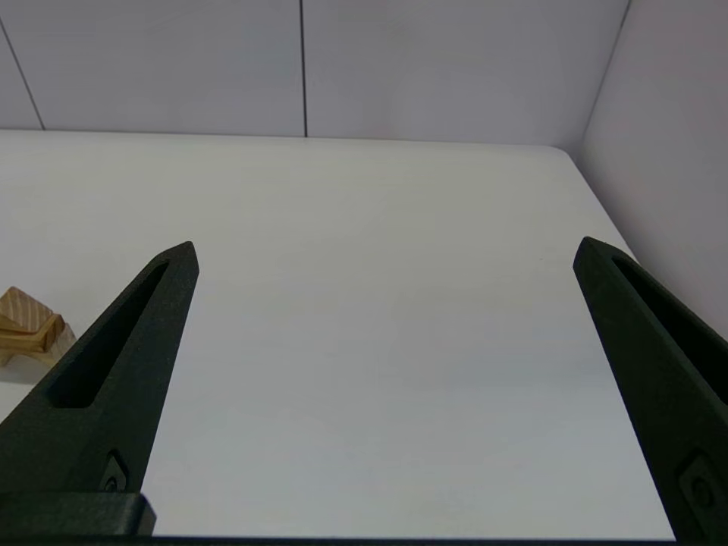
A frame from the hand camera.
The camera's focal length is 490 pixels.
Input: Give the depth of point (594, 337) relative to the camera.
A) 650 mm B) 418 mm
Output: B
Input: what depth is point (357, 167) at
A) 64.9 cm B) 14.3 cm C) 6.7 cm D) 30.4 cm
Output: A
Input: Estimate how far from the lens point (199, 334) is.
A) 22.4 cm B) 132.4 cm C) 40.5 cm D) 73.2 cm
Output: C
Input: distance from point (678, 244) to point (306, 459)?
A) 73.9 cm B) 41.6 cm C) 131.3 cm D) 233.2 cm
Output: B
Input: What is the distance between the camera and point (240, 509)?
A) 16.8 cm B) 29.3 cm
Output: B
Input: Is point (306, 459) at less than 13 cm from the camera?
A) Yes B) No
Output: B
